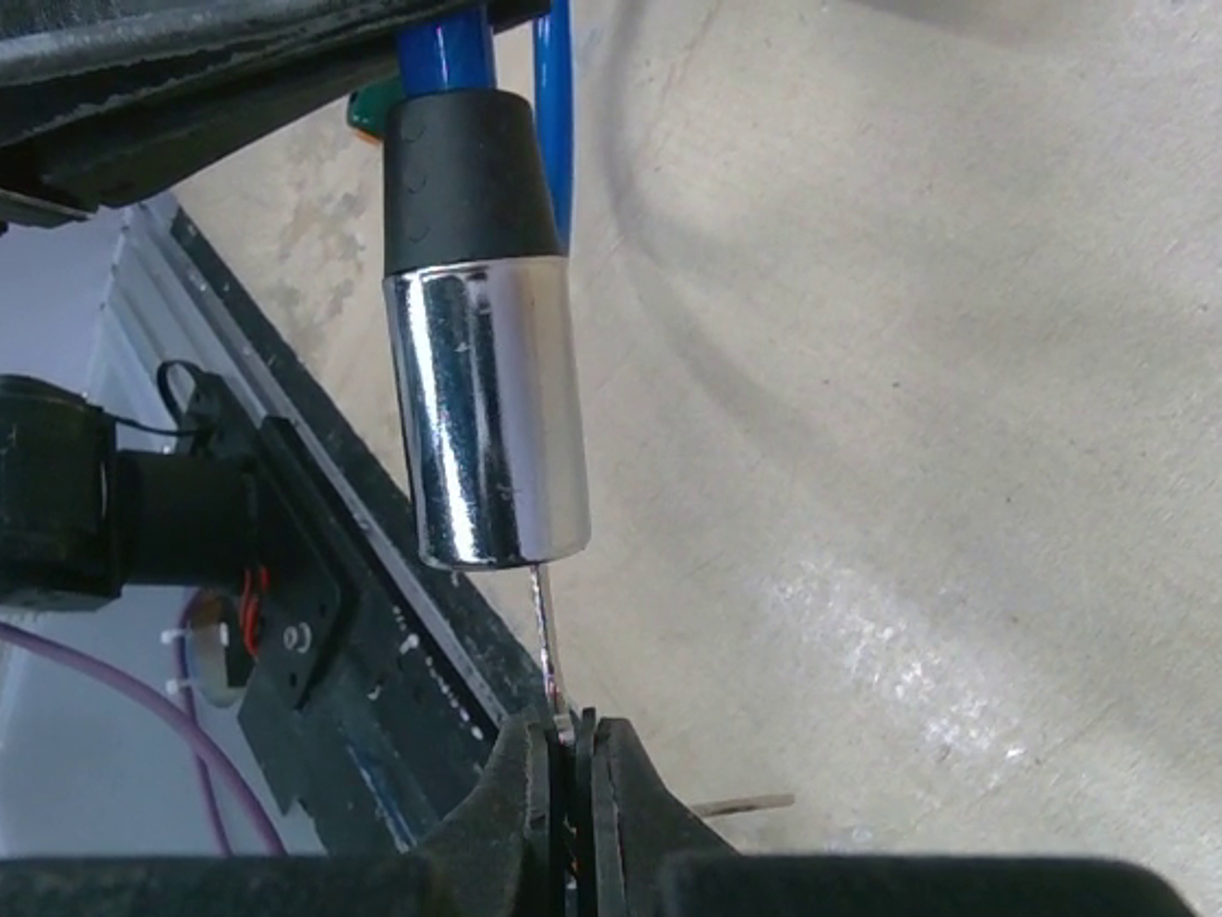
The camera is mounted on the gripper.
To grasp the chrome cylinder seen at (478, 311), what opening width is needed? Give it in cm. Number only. 2
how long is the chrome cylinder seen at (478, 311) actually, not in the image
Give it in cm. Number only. 4
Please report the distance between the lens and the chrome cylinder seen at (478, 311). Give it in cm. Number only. 12
